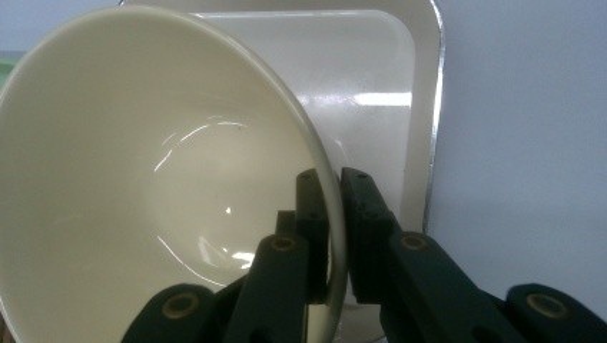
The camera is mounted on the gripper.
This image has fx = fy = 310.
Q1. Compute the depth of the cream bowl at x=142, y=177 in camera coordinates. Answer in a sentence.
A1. It's about 6.5 in away.

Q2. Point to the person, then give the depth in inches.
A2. I can't find the person in this picture.

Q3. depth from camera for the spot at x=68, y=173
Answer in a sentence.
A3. The camera is 5.7 in from the spot at x=68, y=173.

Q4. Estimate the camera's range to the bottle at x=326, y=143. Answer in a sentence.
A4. I don't see a bottle.

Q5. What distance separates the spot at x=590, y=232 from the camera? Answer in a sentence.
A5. The depth is 5.0 in.

